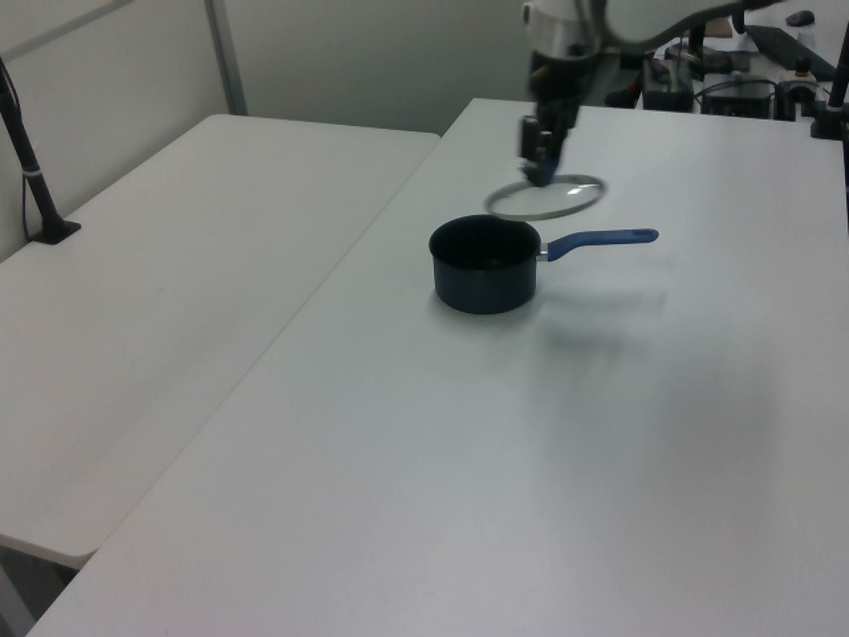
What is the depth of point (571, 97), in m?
1.007
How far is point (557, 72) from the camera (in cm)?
98.5
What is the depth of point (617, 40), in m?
0.857
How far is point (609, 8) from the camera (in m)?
0.833
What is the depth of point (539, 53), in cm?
100.6
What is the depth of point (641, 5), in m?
0.815
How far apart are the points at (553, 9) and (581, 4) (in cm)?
3.2
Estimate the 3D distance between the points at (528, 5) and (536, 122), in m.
0.151
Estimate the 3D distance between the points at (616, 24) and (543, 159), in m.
0.247
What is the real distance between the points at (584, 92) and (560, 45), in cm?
8.0
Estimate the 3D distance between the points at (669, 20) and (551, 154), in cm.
32.7
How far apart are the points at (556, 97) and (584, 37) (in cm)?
8.2
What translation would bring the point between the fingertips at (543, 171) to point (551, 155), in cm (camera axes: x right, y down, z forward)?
1.3, -2.5, 1.5
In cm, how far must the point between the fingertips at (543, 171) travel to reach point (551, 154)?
3.3
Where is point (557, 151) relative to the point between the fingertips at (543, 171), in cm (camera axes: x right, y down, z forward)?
2.1, -2.9, 0.5
